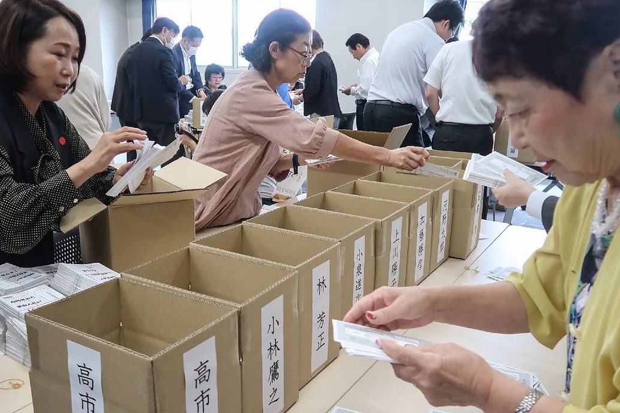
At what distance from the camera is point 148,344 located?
40.3 inches

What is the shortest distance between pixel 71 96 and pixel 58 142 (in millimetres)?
1464

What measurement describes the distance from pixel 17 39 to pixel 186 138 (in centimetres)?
244

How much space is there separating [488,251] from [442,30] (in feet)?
8.49

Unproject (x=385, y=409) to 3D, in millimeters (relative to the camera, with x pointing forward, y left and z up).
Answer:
(1096, -152, -412)

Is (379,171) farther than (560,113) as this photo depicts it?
Yes

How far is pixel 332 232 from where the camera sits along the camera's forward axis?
152 centimetres

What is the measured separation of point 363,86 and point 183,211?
4739mm

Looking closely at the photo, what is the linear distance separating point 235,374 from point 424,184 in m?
1.27

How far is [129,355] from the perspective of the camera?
73 centimetres

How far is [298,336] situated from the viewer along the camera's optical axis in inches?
42.8

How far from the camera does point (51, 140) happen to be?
162cm

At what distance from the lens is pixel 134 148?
1.53 metres

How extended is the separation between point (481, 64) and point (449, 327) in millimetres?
887

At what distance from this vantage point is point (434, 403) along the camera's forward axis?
81cm

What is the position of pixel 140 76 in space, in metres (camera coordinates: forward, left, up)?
(5.47, 1.71, 1.31)

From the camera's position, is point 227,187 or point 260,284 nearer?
point 260,284

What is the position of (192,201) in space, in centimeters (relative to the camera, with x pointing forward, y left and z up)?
(173, 38, 2)

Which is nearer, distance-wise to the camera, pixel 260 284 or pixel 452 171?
pixel 260 284

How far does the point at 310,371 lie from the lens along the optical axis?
119cm

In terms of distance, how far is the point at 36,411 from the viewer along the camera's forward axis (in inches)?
34.5

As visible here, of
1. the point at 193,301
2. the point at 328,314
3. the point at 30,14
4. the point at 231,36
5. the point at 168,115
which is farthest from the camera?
the point at 231,36

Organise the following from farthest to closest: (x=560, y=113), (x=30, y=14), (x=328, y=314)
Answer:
(x=30, y=14) > (x=328, y=314) > (x=560, y=113)
